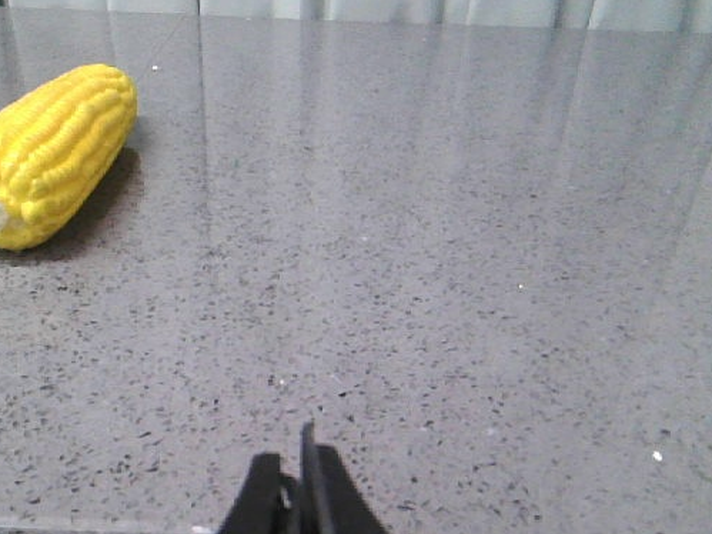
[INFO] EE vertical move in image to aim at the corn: up
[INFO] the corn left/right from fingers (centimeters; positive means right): -10.7
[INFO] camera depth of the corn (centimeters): 27.0
